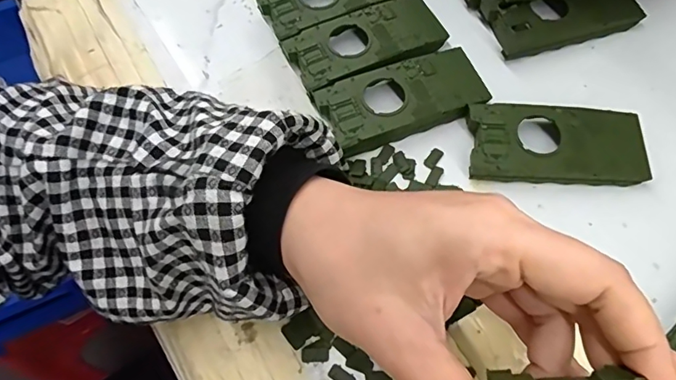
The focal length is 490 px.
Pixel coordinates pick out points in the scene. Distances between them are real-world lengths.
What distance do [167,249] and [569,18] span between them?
0.287 m

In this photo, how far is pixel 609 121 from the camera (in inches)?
11.21

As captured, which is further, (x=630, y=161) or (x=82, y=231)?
(x=630, y=161)

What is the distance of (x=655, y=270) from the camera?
26.2 cm

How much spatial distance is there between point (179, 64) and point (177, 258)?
18.3 cm

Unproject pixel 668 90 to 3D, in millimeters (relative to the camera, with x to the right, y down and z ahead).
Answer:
(218, -66, 304)

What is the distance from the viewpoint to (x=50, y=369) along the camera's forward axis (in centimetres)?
68.9

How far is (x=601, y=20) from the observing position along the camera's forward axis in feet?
1.039

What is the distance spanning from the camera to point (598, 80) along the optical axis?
311mm

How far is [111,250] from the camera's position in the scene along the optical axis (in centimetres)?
23.8

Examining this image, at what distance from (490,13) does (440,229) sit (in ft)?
0.733

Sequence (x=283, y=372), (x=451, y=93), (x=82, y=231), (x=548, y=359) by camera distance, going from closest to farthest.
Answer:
(x=548, y=359)
(x=82, y=231)
(x=283, y=372)
(x=451, y=93)

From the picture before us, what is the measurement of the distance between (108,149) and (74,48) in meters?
0.161

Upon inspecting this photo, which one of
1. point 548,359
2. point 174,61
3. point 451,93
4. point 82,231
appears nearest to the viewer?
point 548,359

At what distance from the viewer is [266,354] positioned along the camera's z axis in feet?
0.863

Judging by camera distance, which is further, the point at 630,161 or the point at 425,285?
the point at 630,161

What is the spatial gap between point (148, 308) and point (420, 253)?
0.140 m

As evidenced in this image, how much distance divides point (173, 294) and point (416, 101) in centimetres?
17.3

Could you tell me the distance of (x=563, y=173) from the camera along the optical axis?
0.273 m

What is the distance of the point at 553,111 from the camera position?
286 millimetres

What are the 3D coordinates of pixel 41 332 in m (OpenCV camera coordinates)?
(-0.358, 0.173, 0.622)

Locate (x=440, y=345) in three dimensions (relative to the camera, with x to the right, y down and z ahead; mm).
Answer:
(34, 51, 160)

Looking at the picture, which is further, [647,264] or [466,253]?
[647,264]
